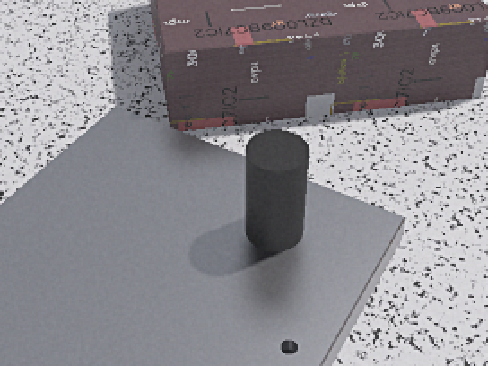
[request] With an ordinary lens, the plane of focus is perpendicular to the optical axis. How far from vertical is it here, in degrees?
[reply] 43
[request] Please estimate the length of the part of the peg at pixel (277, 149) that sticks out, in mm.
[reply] 30
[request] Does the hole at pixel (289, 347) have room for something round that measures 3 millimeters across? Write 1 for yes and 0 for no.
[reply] 1
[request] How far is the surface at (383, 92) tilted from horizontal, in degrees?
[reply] 90
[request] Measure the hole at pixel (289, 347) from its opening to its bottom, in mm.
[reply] 4
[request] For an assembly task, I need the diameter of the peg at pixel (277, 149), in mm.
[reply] 16
